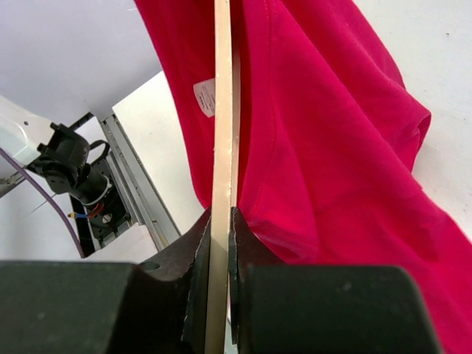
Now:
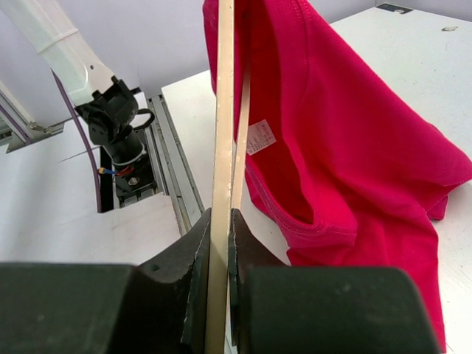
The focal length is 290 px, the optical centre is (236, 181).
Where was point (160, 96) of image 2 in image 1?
[113, 116]
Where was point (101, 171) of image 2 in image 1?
[73, 216]
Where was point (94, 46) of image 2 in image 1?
[29, 85]
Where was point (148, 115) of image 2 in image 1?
[103, 145]
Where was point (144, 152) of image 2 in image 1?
[109, 185]
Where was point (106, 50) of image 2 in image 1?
[43, 86]
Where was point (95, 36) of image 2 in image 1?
[26, 75]
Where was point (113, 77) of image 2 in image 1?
[52, 124]
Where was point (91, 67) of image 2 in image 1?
[26, 123]
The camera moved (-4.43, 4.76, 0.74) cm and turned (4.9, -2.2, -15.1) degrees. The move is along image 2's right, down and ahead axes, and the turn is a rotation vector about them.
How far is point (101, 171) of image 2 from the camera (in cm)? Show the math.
Same point in image 1: (73, 216)
Lens distortion: small
With the camera's turn undone = (73, 216) rotated by (-4.9, 2.2, 15.1) degrees = (79, 198)
Parallax in y = 198 - 171 = 27 px
Pixels from centre = 198 - 181 = 17 px
Depth = (focal length * move down - pixels from centre * move ahead) / parallax = (290 * 4.76 - 17 * 0.74) / 27 = (1380.4 - 12.58) / 27 = 1367.82 / 27 = 50.7 cm
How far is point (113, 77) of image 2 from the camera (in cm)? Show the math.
Same point in image 1: (52, 124)
Lens distortion: small
With the camera's turn undone = (52, 124) rotated by (-4.9, 2.2, 15.1) degrees = (87, 108)
Parallax in y = 108 - 77 = 31 px
Pixels from centre = 108 - 181 = -73 px
Depth = (focal length * move down - pixels from centre * move ahead) / parallax = (290 * 4.76 - (-73) * 0.74) / 31 = (1380.4 - (-54.02)) / 31 = 1434.42 / 31 = 46.3 cm
